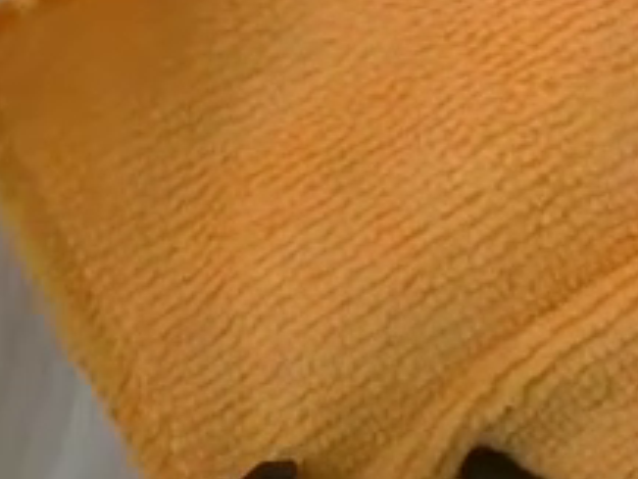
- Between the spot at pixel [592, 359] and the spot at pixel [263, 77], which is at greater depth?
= spot at pixel [263, 77]
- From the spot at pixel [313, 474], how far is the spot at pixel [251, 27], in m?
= 0.06
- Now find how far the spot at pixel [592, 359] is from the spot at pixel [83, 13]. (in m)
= 0.08
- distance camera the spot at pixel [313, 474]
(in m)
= 0.11
